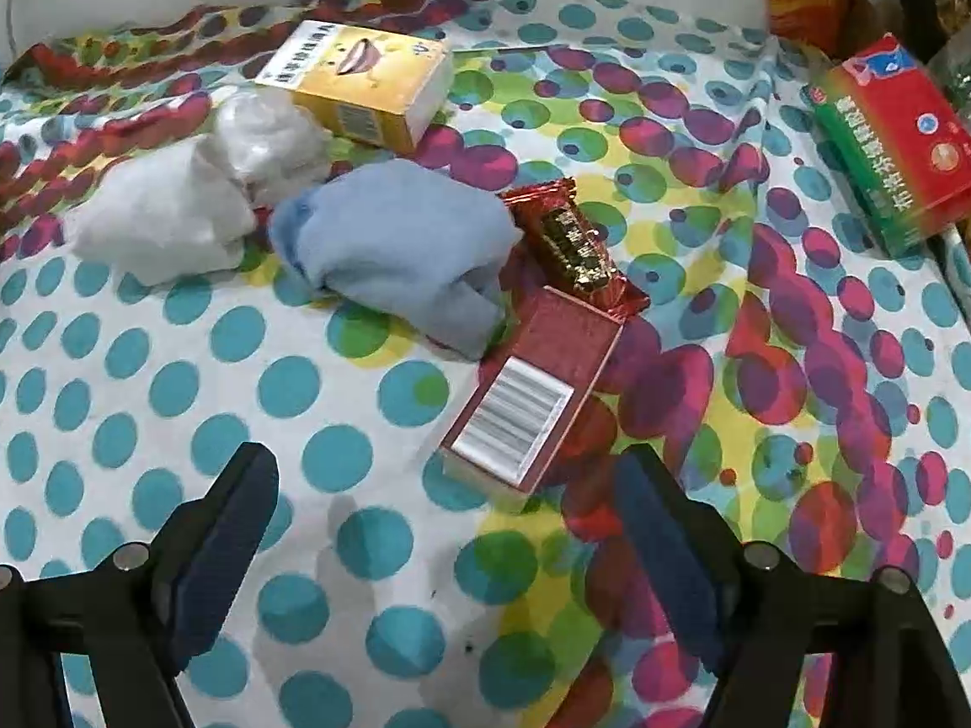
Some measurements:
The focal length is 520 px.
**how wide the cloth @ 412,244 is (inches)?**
2.0 inches

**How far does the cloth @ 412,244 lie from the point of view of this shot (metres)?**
0.159 metres

